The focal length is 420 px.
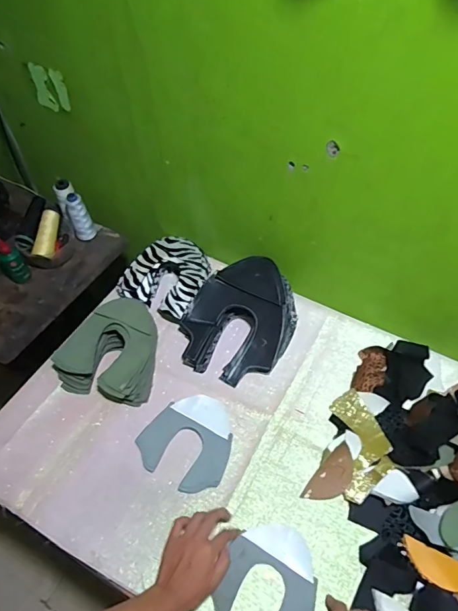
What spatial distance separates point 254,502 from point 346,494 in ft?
0.47

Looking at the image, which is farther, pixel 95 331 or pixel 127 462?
pixel 95 331

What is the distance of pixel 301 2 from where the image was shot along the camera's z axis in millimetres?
516

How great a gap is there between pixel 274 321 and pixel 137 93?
483mm

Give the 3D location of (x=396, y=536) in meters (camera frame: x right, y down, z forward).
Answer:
(0.248, 0.344, 0.604)

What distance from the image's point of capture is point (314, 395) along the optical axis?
751 millimetres

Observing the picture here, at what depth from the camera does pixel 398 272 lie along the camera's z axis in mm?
710

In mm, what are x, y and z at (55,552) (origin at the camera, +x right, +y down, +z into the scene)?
(-524, 747, 1243)

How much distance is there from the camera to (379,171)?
2.027 ft

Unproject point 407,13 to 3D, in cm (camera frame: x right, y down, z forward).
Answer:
(19.2, -31.2, 46.8)

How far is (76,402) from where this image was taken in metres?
0.77

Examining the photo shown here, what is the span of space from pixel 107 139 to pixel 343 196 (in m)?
0.55

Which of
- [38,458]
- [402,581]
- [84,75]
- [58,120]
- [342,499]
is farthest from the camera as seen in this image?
[58,120]

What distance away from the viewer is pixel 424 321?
0.75m

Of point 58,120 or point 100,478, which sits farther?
point 58,120

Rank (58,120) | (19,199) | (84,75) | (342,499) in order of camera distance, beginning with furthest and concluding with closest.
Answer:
(19,199) > (58,120) > (84,75) > (342,499)

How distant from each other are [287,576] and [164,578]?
179 millimetres

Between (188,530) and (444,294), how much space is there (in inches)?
21.36

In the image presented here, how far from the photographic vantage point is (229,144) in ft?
2.43

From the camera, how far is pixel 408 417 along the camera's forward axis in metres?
0.70

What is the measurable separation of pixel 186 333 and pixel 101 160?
1.513 ft

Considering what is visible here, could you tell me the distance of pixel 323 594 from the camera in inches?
22.22

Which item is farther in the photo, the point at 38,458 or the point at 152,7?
the point at 38,458
